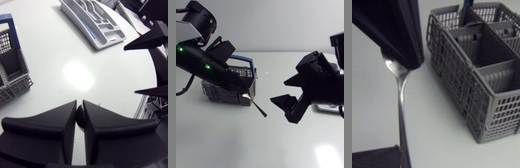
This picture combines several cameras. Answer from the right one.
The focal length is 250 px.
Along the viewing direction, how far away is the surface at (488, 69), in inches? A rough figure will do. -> 13 inches
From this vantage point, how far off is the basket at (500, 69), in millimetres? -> 345 millimetres
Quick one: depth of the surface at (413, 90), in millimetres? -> 447 millimetres
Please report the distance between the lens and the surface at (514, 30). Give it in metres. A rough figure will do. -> 0.44 metres
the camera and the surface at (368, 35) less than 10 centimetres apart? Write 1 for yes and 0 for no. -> 0
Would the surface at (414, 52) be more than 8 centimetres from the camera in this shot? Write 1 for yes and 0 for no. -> 1
